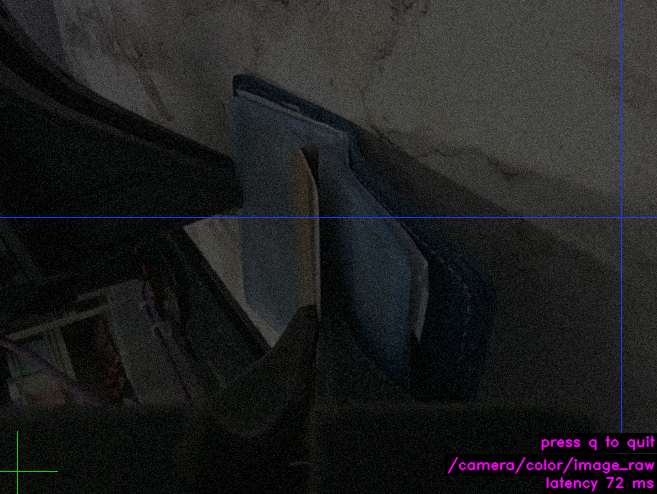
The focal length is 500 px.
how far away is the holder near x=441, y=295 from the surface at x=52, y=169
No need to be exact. 15 centimetres
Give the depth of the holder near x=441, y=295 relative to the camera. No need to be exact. 11 centimetres
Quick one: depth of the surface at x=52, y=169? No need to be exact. 18 centimetres
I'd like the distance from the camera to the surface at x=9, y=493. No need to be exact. 3 centimetres
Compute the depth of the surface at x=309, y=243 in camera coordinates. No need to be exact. 16 centimetres
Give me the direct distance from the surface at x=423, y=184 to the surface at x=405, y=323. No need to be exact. 4 centimetres
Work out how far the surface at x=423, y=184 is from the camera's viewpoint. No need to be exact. 13 centimetres
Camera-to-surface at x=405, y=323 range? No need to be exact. 12 centimetres
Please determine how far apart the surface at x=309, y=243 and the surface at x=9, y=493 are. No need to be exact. 13 centimetres
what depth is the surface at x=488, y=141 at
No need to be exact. 11 centimetres
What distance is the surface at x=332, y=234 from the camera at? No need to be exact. 14 centimetres
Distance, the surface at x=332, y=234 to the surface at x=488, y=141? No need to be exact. 5 centimetres
